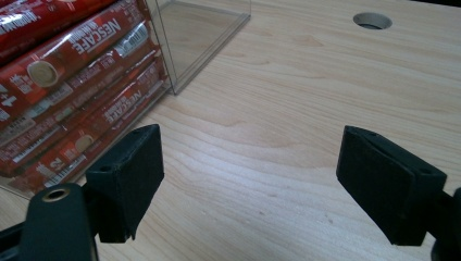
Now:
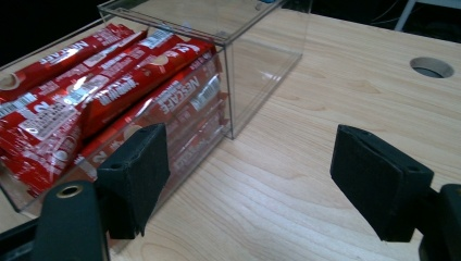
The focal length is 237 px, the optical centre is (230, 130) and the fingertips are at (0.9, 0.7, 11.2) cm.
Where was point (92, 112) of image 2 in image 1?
out of view
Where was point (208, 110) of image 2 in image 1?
[138, 59]
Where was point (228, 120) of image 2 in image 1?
[168, 75]
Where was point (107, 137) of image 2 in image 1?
[6, 70]
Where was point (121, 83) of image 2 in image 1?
[17, 14]
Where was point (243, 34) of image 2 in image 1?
out of view
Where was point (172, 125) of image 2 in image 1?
[93, 69]
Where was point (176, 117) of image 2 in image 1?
[98, 62]
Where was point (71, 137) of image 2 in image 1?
out of view
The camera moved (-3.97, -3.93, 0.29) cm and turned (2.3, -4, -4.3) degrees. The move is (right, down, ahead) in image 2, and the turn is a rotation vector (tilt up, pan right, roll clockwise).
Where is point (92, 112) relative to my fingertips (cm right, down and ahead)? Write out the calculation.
In image 1: out of view, so can't triangulate
Estimated depth: about 13.0 cm
Right of the camera = (x - centre x) * depth / focal length = (92 - 230) * 13.0 / 237 = -7.6 cm
Down from the camera = (y - centre y) * depth / focal length = (112 - 130) * 13.0 / 237 = -1.0 cm
Offset = (right, down, depth) - fingertips = (-7.6, -1.0, 13.0) - (0.9, 0.7, 11.2) = (-8.5, -1.7, 1.8) cm
If I closed now, would that point be between the fingertips? no
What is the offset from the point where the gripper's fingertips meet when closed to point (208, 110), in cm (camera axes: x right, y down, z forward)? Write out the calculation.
In image 1: (138, 59)
Lens distortion: small
Corrected for the turn = (138, 59) rotated by (-2.3, 4, 4.3) degrees = (162, 65)
Parallax in x = 162 - 208 = -46 px
Pixels from centre = 162 - 230 = -68 px
Depth = (focal length * move right - pixels from centre * move ahead) / parallax = (237 * (-3.97) - (-68) * 0.29) / (-46) = (-940.89 - (-19.72)) / (-46) = -921.17 / (-46) = 20.0 cm
Right of the camera = (x - centre x) * depth / focal length = (208 - 230) * 20.0 / 237 = -1.9 cm
Down from the camera = (y - centre y) * depth / focal length = (110 - 130) * 20.0 / 237 = -1.7 cm
Offset = (right, down, depth) - fingertips = (-1.9, -1.7, 20.0) - (0.9, 0.7, 11.2) = (-2.8, -2.4, 8.8) cm
If I closed now, would that point be between the fingertips? no
